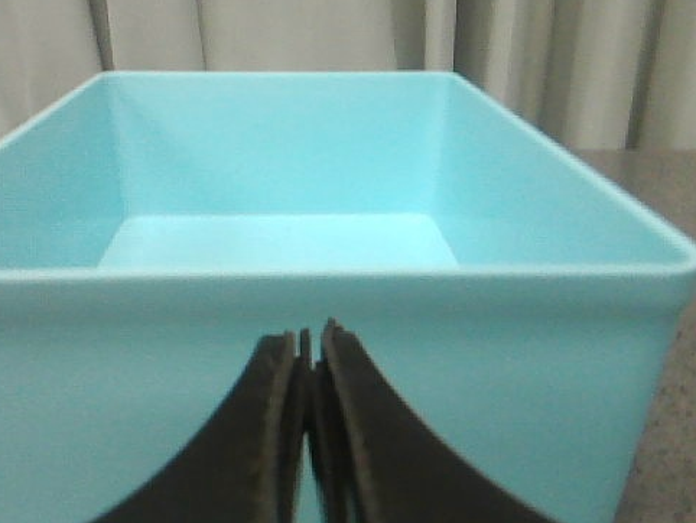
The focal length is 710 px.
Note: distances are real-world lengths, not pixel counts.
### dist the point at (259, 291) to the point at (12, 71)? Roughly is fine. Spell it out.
fifty-seven centimetres

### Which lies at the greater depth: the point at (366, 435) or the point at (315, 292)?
the point at (315, 292)

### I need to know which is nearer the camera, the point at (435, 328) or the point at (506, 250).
the point at (435, 328)

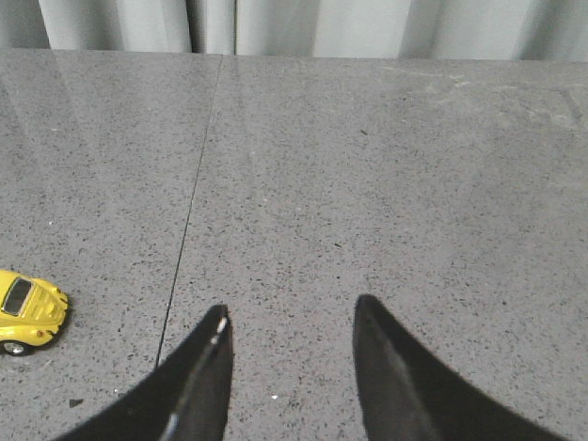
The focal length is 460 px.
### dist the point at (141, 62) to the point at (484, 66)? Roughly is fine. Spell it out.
forty-six centimetres

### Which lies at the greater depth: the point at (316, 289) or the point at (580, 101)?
the point at (580, 101)

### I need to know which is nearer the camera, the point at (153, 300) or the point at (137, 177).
the point at (153, 300)

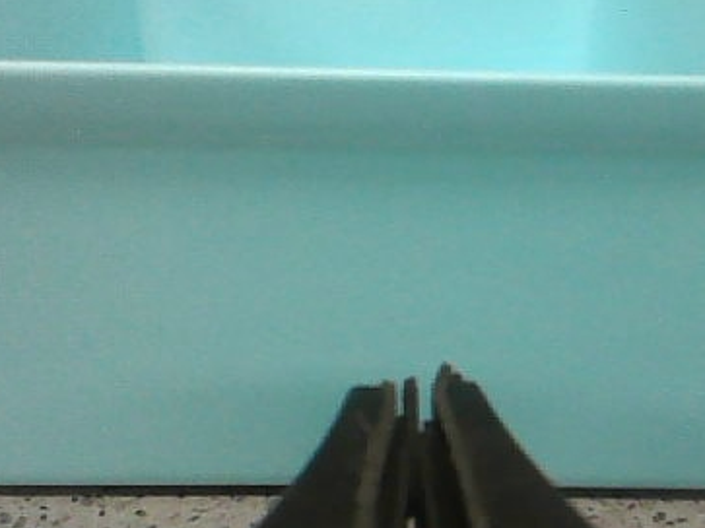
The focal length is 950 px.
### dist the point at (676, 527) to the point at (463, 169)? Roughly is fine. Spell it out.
ten centimetres

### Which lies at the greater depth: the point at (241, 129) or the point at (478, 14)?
the point at (478, 14)

